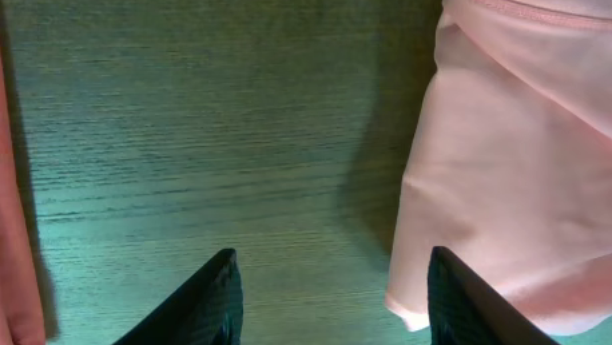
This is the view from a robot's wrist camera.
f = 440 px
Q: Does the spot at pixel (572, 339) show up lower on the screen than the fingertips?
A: Yes.
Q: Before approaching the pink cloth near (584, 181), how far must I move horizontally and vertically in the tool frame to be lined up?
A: Aligning the claw with the pink cloth near (584, 181) in the gripper's own frame takes 100 mm right and 28 mm down.
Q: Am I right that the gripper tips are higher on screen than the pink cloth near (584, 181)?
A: No.
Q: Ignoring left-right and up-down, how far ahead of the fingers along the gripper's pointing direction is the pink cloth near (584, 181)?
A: Counting only the direction the gripper points, the pink cloth near (584, 181) is ahead of the jaw tips by 75 mm.
